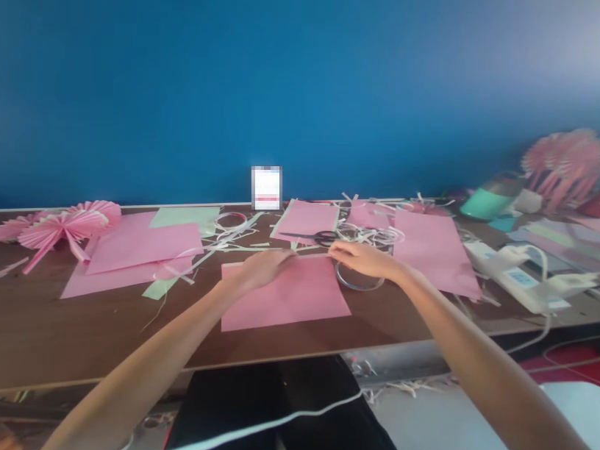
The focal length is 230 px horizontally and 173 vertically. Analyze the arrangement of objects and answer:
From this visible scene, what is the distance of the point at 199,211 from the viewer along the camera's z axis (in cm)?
62.1

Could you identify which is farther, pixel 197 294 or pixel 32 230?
pixel 32 230

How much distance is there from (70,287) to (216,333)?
29.3cm

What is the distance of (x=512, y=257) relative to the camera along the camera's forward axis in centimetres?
48.3

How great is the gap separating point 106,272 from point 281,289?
13.21 inches

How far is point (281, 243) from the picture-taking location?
54.3 cm

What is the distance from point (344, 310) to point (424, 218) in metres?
0.411

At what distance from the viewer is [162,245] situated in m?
0.491

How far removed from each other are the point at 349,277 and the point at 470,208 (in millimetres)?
510

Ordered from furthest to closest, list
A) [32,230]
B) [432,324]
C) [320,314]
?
1. [32,230]
2. [320,314]
3. [432,324]

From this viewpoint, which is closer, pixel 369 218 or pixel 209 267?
pixel 209 267

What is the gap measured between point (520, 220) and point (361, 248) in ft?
2.044

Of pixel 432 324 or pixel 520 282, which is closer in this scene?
pixel 432 324

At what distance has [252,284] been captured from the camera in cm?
35.8

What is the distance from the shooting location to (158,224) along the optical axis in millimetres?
554

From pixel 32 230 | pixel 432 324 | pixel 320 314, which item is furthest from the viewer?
pixel 32 230

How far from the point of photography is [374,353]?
994mm

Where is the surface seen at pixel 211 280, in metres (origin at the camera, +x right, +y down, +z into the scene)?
(-0.171, 0.141, 0.435)

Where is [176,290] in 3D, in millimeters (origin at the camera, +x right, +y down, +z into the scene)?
(-224, 156, 405)

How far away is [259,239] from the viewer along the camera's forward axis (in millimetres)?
550

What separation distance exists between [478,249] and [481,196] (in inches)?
9.01

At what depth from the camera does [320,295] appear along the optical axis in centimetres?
42.1

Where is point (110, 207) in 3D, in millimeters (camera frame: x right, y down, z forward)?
(-501, -60, 567)
